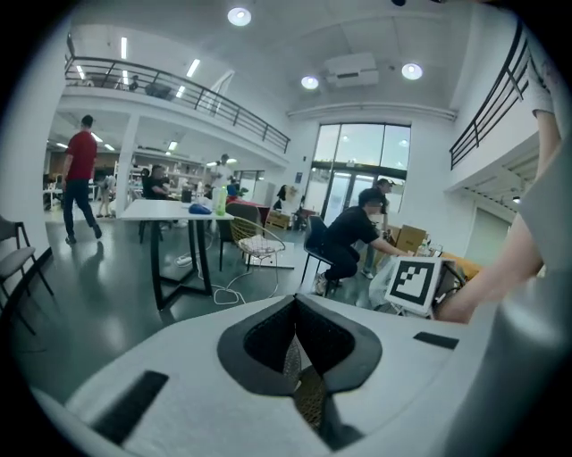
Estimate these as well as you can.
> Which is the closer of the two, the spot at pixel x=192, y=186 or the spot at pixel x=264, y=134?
The spot at pixel x=192, y=186
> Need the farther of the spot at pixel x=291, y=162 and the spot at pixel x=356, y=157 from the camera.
The spot at pixel x=291, y=162
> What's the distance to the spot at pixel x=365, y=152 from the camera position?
Approx. 12.7 feet
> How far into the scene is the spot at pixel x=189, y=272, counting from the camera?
Approx. 3.8 feet
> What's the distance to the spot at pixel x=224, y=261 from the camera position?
Approx. 5.5 feet
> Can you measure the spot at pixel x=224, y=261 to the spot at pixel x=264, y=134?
Approx. 15.2 feet
